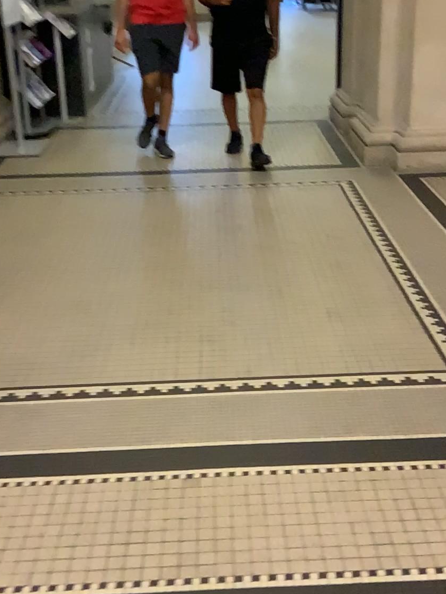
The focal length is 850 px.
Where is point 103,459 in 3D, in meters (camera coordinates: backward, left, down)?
(-2.56, 0.35, 0.48)

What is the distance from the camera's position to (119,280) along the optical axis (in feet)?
12.7

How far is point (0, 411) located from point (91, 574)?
0.90m

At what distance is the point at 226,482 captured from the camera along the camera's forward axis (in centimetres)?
244

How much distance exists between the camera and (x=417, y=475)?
244 centimetres

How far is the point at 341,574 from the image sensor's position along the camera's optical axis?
208cm

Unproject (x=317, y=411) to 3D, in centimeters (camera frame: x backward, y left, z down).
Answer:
(-277, -31, 37)

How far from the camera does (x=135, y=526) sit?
227 centimetres

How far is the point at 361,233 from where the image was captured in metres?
4.38

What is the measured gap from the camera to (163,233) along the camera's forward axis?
4.47 metres

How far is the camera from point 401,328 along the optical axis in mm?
3335

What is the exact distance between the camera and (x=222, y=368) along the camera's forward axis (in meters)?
3.08

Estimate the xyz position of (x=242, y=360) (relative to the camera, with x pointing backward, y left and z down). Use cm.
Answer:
(-313, -7, 23)
